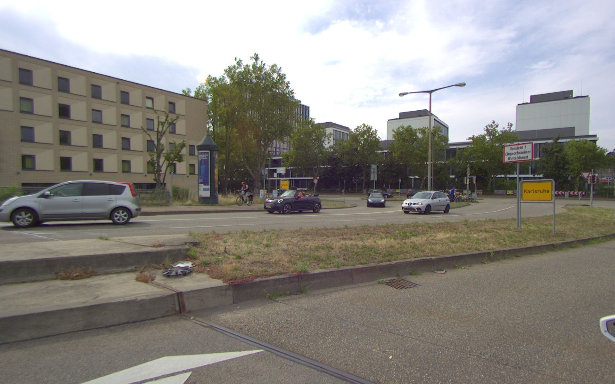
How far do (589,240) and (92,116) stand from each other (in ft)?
165

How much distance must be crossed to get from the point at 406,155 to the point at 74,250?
59.5m

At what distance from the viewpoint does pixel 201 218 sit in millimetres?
12722

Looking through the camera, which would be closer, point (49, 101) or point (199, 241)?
point (199, 241)

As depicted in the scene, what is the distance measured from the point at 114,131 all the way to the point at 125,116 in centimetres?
248

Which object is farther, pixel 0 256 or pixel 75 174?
pixel 75 174

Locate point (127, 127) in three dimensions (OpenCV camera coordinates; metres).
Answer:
(-22.96, -8.13, 39.74)

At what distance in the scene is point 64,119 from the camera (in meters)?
34.5

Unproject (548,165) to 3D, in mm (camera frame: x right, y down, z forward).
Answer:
(39980, -4660, 52812)

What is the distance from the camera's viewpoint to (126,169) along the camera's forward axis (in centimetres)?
3972

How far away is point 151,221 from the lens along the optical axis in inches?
448

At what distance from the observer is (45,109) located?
3307cm

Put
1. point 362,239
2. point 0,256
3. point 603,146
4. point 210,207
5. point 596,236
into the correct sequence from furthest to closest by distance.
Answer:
1. point 603,146
2. point 210,207
3. point 596,236
4. point 362,239
5. point 0,256

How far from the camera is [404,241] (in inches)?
281

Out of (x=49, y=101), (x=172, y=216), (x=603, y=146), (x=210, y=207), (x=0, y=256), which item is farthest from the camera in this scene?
(x=603, y=146)

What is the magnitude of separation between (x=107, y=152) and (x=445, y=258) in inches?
1660

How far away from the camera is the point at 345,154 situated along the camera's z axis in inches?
2618

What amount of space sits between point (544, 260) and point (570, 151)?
184 ft

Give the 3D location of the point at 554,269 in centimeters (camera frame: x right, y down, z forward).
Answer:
(476, 141, 613)

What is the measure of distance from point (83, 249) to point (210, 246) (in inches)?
75.8

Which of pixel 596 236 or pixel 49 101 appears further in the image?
pixel 49 101

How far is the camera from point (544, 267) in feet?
20.7

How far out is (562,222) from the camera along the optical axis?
12.5 metres
